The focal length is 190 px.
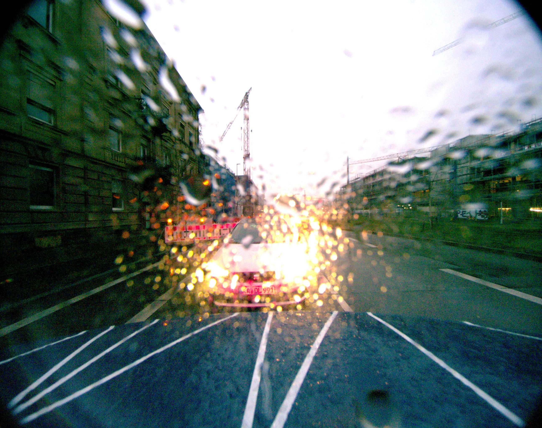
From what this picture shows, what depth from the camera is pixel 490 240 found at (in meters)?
10.2

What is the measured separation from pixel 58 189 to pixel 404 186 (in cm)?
7928

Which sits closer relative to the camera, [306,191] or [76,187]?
[76,187]

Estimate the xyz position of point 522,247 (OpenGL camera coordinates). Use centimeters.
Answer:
(1067, -132, -810)

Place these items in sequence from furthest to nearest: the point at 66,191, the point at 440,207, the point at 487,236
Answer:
1. the point at 440,207
2. the point at 487,236
3. the point at 66,191

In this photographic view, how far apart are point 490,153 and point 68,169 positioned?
7168 cm

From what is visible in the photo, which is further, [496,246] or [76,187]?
[76,187]

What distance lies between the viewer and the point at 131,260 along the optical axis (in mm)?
7239

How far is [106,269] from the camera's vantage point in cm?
612

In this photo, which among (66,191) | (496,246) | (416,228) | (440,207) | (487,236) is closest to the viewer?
(496,246)

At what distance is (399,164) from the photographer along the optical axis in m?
70.6

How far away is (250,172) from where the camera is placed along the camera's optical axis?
38556 mm

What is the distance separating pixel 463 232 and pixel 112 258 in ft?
69.4

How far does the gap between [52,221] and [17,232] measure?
117 centimetres

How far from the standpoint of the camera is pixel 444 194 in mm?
51836

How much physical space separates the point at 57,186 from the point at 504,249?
18.3 metres

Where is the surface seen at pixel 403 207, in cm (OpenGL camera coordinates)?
(4784, 323, -6928)

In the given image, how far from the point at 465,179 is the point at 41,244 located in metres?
68.8

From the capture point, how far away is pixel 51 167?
8.21 metres

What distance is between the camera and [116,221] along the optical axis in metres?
11.3

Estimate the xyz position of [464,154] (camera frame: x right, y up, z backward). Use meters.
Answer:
(46.70, 14.99, -46.16)

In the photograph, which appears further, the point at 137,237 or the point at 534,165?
the point at 534,165

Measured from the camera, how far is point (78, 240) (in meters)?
9.16
